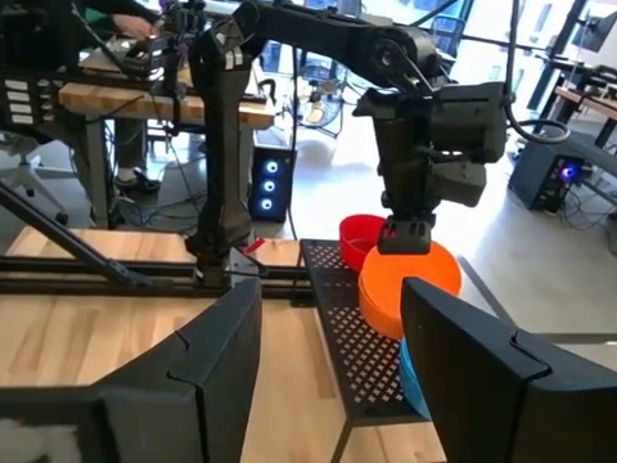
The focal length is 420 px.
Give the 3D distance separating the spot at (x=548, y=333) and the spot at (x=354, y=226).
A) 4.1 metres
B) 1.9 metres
B
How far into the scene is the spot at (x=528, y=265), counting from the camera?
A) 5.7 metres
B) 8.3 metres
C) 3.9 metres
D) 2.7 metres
D
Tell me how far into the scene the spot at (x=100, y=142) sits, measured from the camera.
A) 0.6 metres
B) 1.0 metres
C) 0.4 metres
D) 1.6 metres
D
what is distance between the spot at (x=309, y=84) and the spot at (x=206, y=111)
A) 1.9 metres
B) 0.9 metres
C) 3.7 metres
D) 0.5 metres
C
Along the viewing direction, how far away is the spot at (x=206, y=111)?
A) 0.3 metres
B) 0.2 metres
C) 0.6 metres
C
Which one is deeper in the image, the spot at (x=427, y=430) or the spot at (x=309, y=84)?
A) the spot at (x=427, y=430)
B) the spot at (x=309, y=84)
B
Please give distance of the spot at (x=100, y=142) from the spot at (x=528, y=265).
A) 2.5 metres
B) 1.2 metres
A
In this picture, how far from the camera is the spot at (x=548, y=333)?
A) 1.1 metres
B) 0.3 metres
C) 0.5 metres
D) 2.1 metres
D
